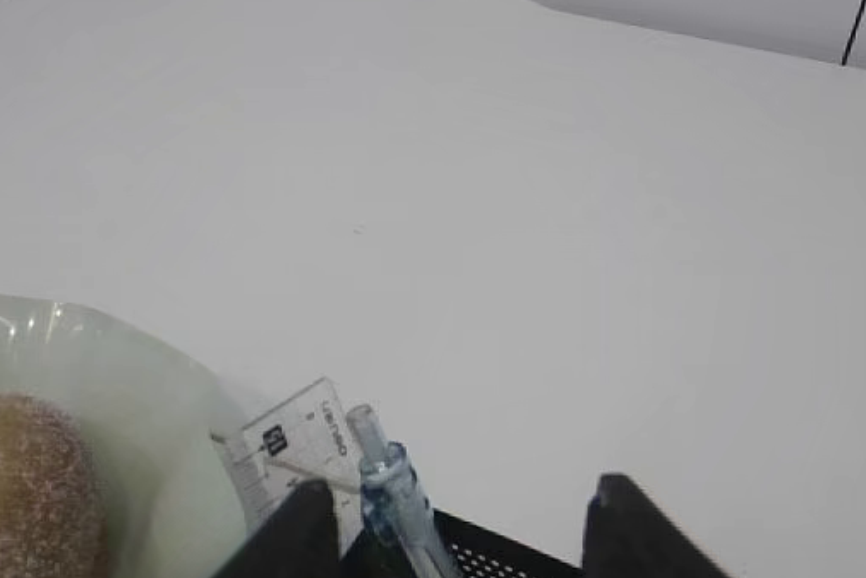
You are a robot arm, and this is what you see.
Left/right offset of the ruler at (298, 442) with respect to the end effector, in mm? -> 31 to the left
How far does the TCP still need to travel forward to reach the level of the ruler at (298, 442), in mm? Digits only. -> 43
